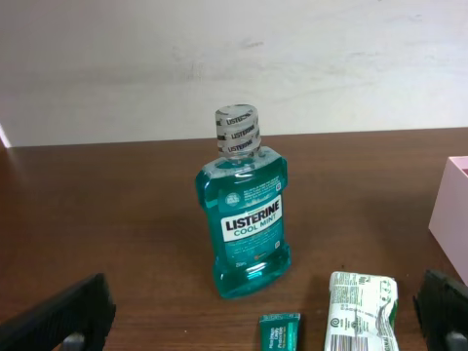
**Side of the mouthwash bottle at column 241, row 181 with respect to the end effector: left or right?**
left

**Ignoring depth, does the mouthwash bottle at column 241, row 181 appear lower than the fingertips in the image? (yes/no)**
no

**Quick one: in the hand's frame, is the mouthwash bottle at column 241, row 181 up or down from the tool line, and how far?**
down: 36 millimeters

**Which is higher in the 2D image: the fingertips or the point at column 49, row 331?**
the fingertips

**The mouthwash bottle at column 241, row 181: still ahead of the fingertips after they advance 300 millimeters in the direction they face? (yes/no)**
no

